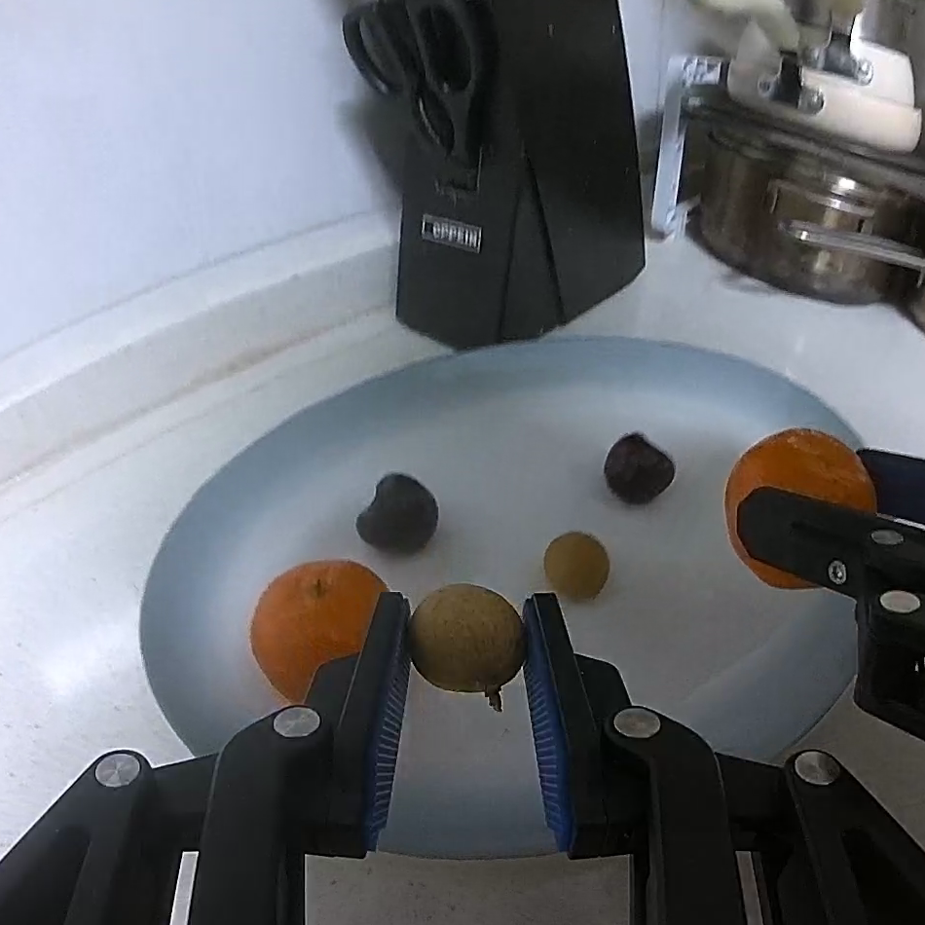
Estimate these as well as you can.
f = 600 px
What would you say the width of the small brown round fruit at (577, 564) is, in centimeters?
2.4
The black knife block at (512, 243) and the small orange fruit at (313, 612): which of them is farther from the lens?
black knife block
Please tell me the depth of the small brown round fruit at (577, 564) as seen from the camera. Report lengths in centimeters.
20.1
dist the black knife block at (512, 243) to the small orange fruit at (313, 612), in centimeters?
20.8
